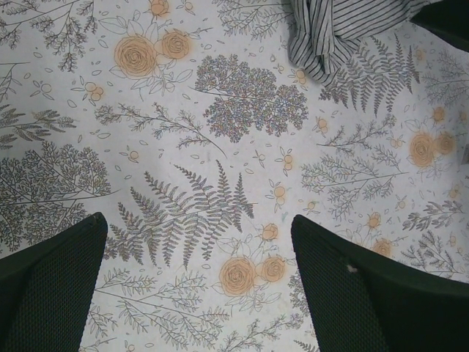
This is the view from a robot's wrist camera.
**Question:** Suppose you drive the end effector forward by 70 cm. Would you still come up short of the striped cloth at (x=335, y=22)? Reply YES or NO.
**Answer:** NO

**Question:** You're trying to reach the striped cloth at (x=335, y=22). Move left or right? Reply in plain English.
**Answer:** Horizontally, the striped cloth at (x=335, y=22) is offset from the gripper to the right.

